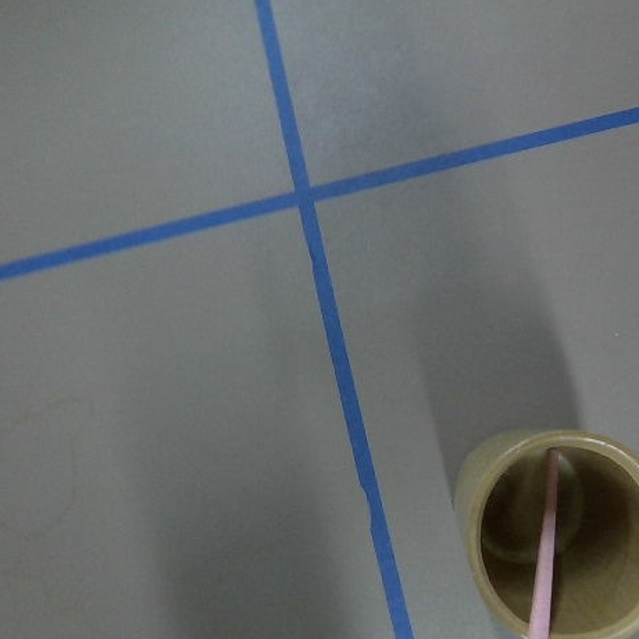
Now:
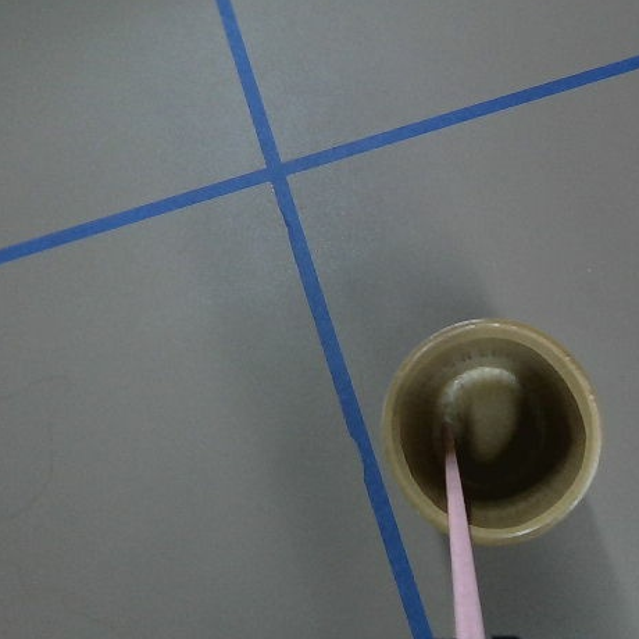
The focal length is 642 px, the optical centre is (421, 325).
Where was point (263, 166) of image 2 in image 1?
[291, 188]
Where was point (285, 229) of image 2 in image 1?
[310, 261]
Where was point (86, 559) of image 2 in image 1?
[102, 581]
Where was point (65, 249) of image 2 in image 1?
[88, 264]
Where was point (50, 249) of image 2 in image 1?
[73, 262]
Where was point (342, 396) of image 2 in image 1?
[355, 445]
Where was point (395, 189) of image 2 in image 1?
[426, 226]
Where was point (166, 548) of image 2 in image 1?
[177, 578]
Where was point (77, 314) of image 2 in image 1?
[98, 334]
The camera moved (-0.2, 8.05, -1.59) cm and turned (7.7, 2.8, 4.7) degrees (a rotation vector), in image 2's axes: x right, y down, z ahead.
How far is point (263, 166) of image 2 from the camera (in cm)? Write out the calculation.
Same point in image 1: (291, 188)
Lens distortion: small
With the camera's turn undone = (291, 188) rotated by (-7.7, -2.8, -4.7) degrees = (253, 287)
Shift in y = 287 - 166 = 121 px
Pixels from centre = 287 - 325 = -38 px
Depth = (focal length * move down - pixels from centre * move ahead) / shift = (642 * 8.05 - (-38) * (-1.59)) / 121 = (5168.1 - 60.42) / 121 = 5107.68 / 121 = 42.2 cm
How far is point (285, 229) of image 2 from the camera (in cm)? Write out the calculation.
Same point in image 1: (310, 261)
Lens distortion: small
With the camera's turn undone = (310, 261) rotated by (-7.7, -2.8, -4.7) degrees = (276, 358)
Shift in y = 358 - 229 = 129 px
Pixels from centre = 358 - 325 = 33 px
Depth = (focal length * move down - pixels from centre * move ahead) / shift = (642 * 8.05 - 33 * (-1.59)) / 129 = (5168.1 - (-52.47)) / 129 = 5220.57 / 129 = 40.5 cm
